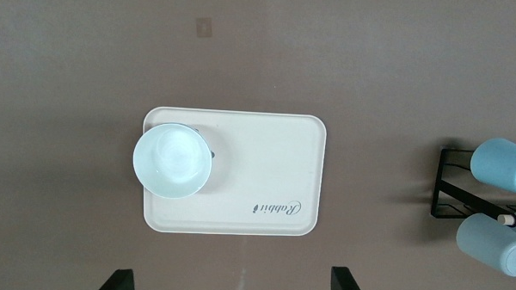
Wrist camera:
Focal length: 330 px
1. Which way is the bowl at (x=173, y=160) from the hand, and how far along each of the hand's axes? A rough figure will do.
Left: 13 cm; up: 1 cm; forward: 39 cm.
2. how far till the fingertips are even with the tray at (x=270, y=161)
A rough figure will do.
42 cm.
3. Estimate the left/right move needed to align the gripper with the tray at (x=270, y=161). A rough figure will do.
Right: 4 cm.
